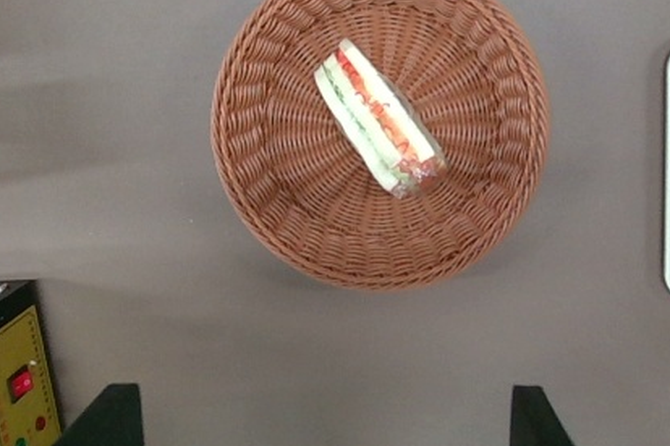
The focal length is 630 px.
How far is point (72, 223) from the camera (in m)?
0.627
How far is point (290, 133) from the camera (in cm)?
59.0
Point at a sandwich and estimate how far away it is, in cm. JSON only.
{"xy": [379, 115], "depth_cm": 50.2}
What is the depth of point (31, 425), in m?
0.607
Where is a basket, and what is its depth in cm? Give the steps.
Position in the image: (259, 170)
Endpoints: (262, 4), (499, 241)
Apparent size = √((499 - 262)² + (241 - 4)²) = 335 px
Physical size ≈ 29.0 cm
Distance from the camera = focal length × physical size / apparent size = 630 × 29.0 / 335 = 54.5 cm
